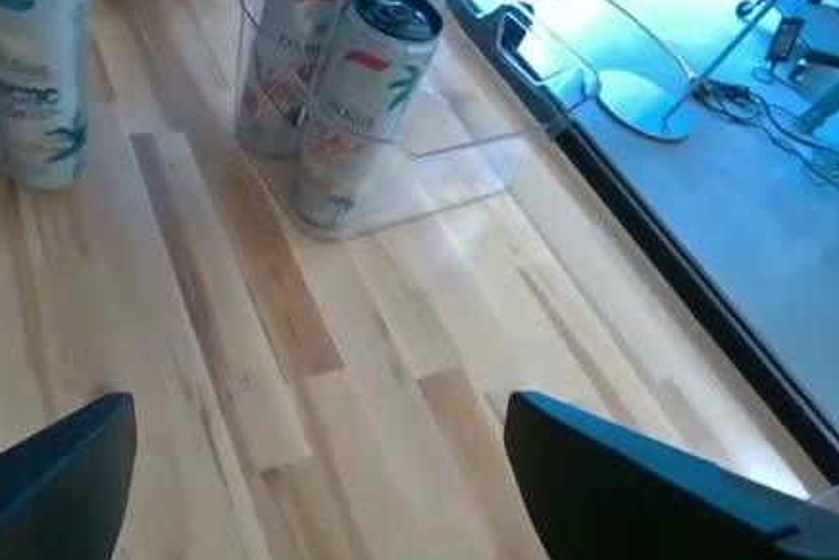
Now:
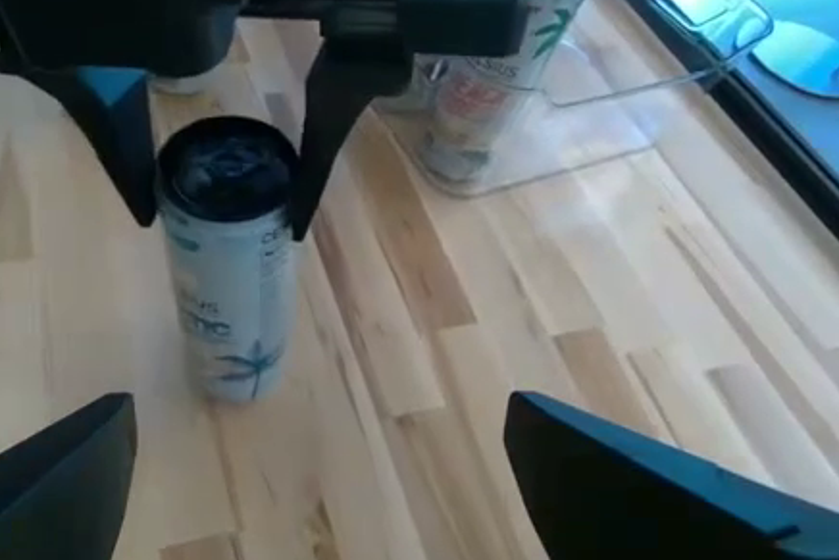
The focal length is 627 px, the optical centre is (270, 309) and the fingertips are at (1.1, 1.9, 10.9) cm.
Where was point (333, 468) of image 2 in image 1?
[196, 531]
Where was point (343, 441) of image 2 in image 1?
[207, 501]
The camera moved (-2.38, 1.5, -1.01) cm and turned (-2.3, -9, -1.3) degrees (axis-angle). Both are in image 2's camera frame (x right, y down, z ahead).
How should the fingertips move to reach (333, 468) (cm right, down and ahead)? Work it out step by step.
In image 1: (196, 531)
Lens distortion: small
With the camera's turn undone = (196, 531) rotated by (2.3, 9, 1.3) degrees = (291, 501)
Disparity in x = 291 - 333 = -42 px
Pixels from centre = 291 - 270 = 21 px
Depth = (focal length * move right - pixels from centre * move ahead) / disparity = (627 * (-2.38) - 21 * (-1.01)) / (-42) = (-1492.26 - (-21.21)) / (-42) = -1471.05 / (-42) = 35.0 cm
Right of the camera = (x - centre x) * depth / focal length = (333 - 270) * 35.0 / 627 = 3.5 cm
Down from the camera = (y - centre y) * depth / focal length = (468 - 309) * 35.0 / 627 = 8.9 cm
Offset = (right, down, depth) - fingertips = (3.5, 8.9, 35.0) - (1.1, 1.9, 10.9) = (2.4, 7.0, 24.1) cm
Between the fingers? no
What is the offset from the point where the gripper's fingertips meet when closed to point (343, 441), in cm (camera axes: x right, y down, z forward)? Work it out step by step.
In image 1: (207, 501)
Lens distortion: small
With the camera's turn undone = (207, 501) rotated by (2.3, 9, 1.3) degrees = (302, 473)
Disparity in x = 302 - 343 = -41 px
Pixels from centre = 302 - 270 = 32 px
Depth = (focal length * move right - pixels from centre * move ahead) / disparity = (627 * (-2.38) - 32 * (-1.01)) / (-41) = (-1492.26 - (-32.32)) / (-41) = -1459.94 / (-41) = 35.6 cm
Right of the camera = (x - centre x) * depth / focal length = (343 - 270) * 35.6 / 627 = 4.1 cm
Down from the camera = (y - centre y) * depth / focal length = (441 - 309) * 35.6 / 627 = 7.5 cm
Offset = (right, down, depth) - fingertips = (4.1, 7.5, 35.6) - (1.1, 1.9, 10.9) = (3.0, 5.6, 24.7) cm
Between the fingers? no
